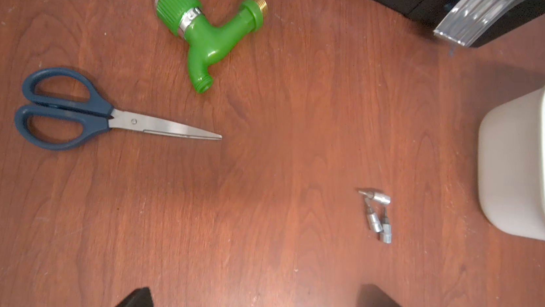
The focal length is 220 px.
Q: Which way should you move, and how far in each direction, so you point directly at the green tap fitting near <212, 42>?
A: 1.6in left and 3.7in up should do it.
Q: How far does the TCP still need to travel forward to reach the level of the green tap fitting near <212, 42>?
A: 6.6in along the approach axis.
